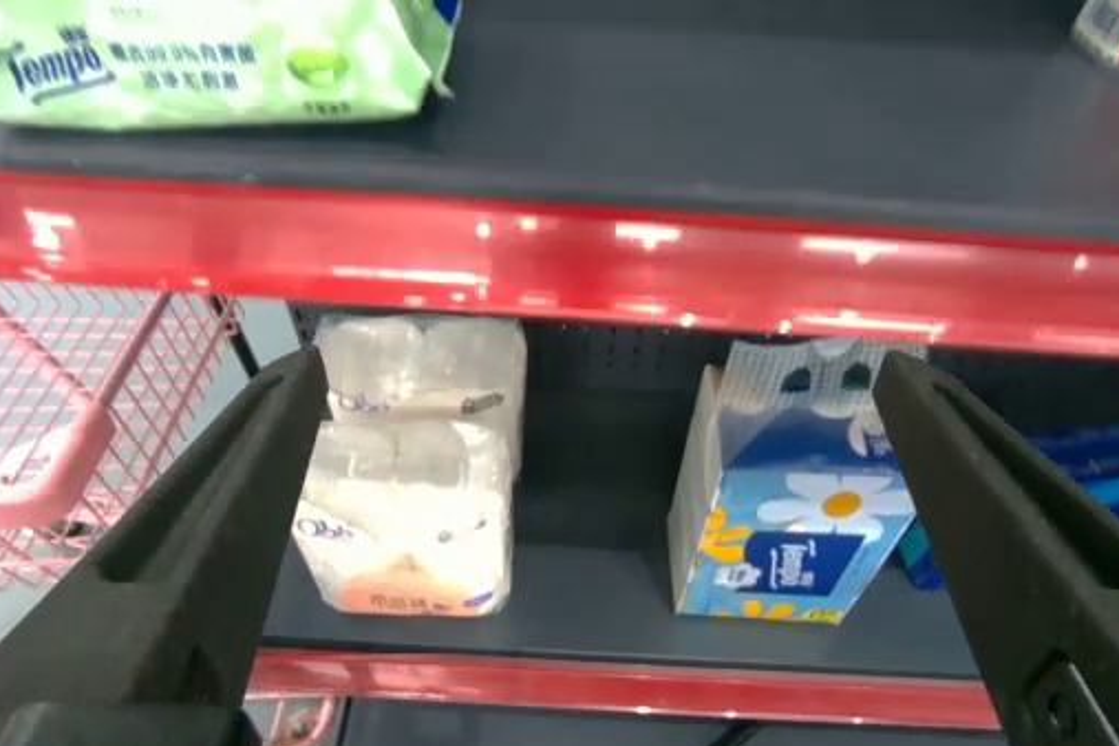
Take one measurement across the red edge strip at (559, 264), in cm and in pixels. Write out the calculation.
Physical span ≈ 3.7 cm
Endpoints: (556, 315), (563, 207)
Span in the image = √((563 − 556)² + (315 − 207)²) = 108 px
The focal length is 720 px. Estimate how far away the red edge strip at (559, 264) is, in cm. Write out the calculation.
Depth = focal length × physical span / span in the image = 720 × 3.7 / 108 = 24.7 cm
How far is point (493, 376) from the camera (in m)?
0.559
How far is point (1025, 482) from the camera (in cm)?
9.4
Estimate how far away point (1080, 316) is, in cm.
25.0
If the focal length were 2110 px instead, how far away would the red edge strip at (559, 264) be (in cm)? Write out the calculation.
Depth = focal length × physical span / span in the image = 2110 × 3.7 / 108 = 72.3 cm
